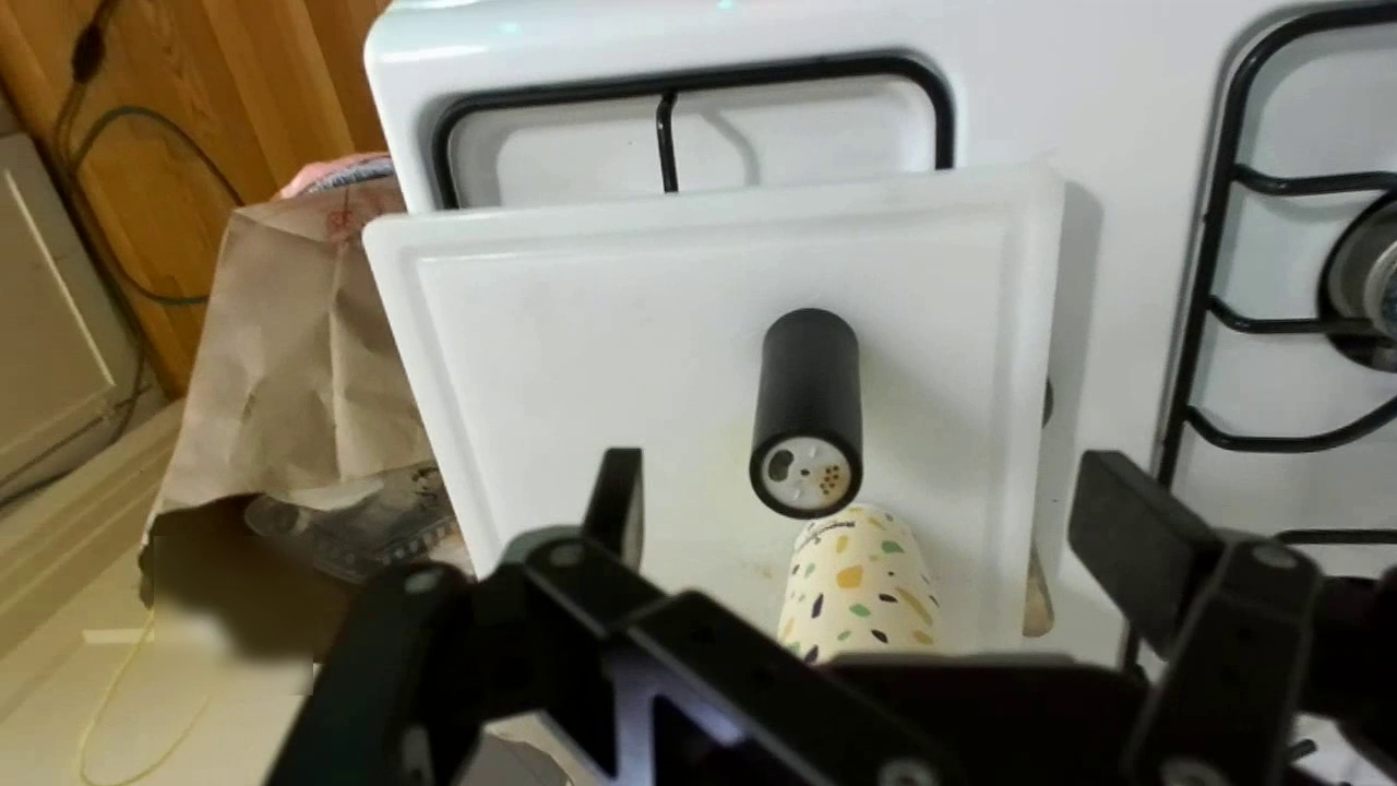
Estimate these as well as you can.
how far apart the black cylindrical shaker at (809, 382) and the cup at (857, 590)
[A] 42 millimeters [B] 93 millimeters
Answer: B
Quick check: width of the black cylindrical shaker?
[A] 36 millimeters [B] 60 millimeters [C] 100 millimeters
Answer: A
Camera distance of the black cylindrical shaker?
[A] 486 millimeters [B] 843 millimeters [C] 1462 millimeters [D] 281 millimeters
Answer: D
